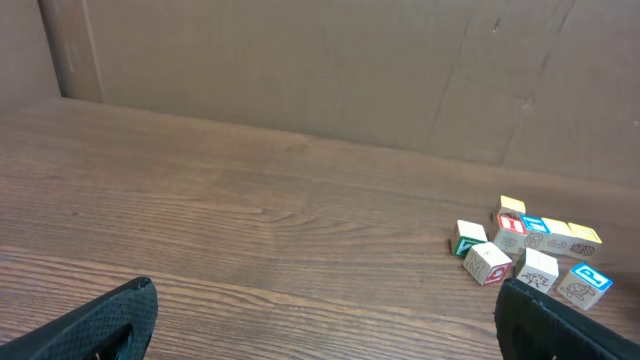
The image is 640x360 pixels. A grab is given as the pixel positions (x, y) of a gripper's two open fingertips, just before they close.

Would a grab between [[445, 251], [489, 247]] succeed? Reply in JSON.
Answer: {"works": true}

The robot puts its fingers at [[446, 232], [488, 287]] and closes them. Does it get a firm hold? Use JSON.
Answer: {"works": true}

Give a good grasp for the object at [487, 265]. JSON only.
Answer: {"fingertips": [[447, 231], [494, 287]]}

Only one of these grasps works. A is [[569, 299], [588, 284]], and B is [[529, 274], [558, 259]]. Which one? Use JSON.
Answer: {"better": "A", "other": "misses"}

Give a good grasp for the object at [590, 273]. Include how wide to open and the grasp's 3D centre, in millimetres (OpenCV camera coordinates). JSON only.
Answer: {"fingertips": [[554, 274], [607, 307]], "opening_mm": 50, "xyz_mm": [273, 115, 340]}

